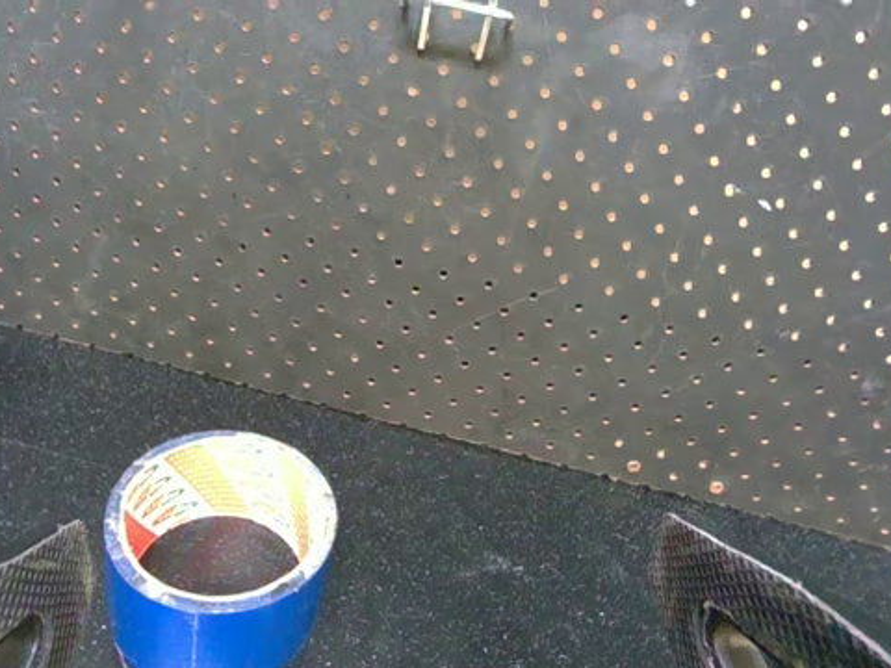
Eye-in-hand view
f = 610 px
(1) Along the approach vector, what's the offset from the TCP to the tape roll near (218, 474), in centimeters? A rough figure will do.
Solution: Estimated 14 cm.
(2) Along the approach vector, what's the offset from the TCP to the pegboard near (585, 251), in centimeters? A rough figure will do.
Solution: Estimated 23 cm.
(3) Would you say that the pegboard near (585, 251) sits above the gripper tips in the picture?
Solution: Yes.
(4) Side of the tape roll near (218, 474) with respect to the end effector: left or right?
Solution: Left, that's it.
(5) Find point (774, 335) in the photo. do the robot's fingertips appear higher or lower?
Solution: The robot's fingertips are lower in the photo.
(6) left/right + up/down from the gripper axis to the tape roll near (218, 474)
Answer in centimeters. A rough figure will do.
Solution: Shift 7 cm left and 11 cm down.
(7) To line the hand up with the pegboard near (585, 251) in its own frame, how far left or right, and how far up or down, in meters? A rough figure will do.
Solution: You'd move 0.11 m right and 0.04 m down.
